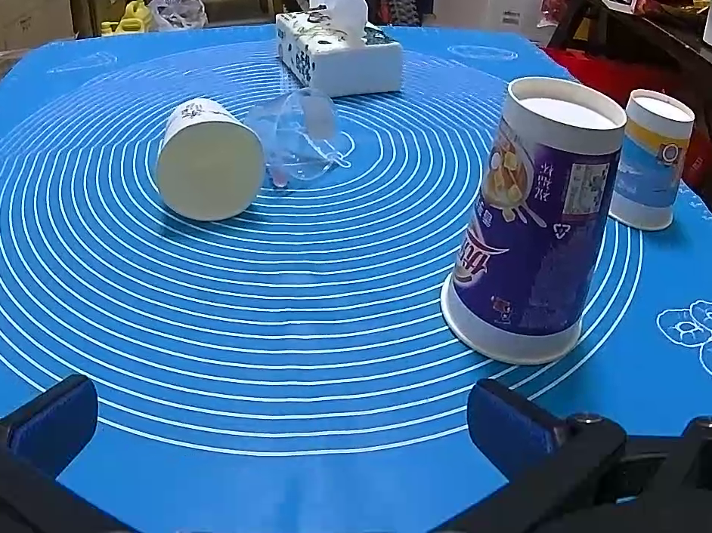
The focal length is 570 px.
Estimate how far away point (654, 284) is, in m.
0.302
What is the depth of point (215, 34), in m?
0.678
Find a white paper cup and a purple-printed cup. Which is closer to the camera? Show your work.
White paper cup: pixel (211, 161), depth ~ 33.8 cm
Purple-printed cup: pixel (513, 297), depth ~ 24.5 cm
Comparison: 24.5 < 33.8
Closer to the camera: purple-printed cup
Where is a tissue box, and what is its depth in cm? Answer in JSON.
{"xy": [316, 51], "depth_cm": 48.2}
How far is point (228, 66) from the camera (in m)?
0.584
